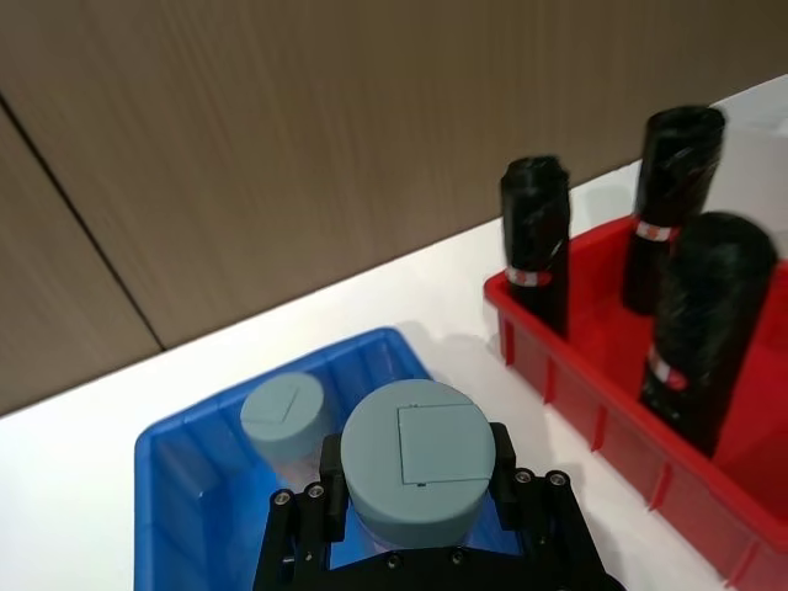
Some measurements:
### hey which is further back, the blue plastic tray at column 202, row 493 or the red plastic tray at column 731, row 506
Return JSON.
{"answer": "blue plastic tray"}

